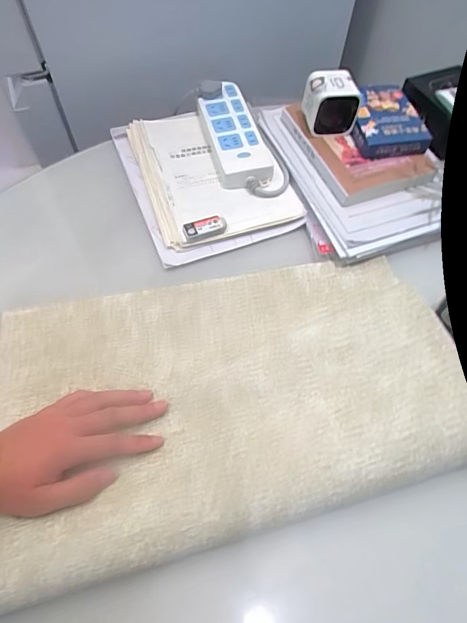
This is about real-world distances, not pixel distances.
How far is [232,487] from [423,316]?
0.857 ft

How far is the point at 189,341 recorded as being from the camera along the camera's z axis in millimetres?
473

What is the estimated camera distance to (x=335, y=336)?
422 mm

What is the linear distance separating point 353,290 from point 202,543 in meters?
0.333

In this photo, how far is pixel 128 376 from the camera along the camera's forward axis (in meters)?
0.448

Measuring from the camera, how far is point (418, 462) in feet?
1.177

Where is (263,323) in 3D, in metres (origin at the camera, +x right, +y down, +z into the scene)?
(0.037, 0.014, 0.487)

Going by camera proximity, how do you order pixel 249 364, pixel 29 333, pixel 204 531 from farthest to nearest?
1. pixel 29 333
2. pixel 249 364
3. pixel 204 531

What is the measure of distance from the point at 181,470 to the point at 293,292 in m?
0.254

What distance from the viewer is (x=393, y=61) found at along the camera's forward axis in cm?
89.6

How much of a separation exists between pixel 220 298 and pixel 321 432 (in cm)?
20.8

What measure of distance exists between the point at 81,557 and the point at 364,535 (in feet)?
0.845

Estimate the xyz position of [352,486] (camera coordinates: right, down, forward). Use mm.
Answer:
(105, 155, 352)

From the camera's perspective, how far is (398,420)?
0.369 meters

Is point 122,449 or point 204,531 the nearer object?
point 204,531

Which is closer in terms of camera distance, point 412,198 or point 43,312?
point 43,312

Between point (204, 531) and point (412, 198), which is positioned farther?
point (412, 198)

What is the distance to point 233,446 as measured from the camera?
15.01 inches

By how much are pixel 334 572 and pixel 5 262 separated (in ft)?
1.827

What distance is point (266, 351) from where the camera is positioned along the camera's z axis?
16.72 inches

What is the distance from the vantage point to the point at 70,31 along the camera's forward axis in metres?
0.702

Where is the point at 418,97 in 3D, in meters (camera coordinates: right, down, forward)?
(0.286, -0.331, 0.617)

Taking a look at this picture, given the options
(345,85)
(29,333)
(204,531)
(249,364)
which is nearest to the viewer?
(204,531)
